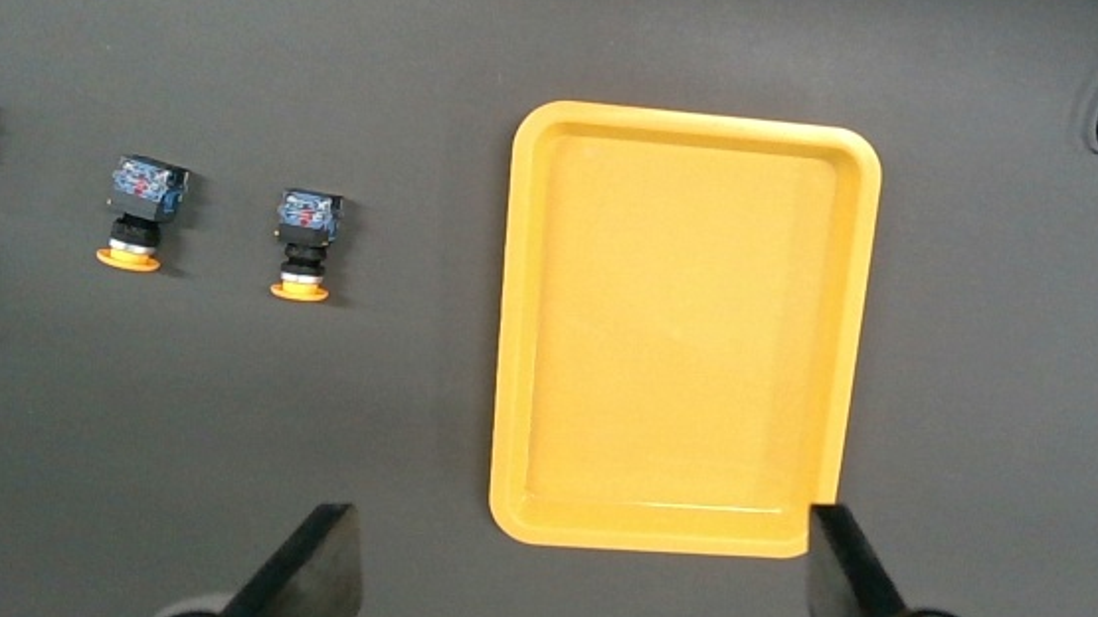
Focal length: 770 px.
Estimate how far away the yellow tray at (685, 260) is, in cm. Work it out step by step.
Real span ≈ 33.4 cm
Edge pixels: (658, 549), (701, 114)
Apparent span = √((701 - 658)² + (549 - 114)²) = 437 px
Distance = focal length · real span / apparent span = 770 · 33.4 / 437 = 58.9 cm
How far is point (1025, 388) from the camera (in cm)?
61.3
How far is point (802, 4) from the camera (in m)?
0.56
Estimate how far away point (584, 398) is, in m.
0.60
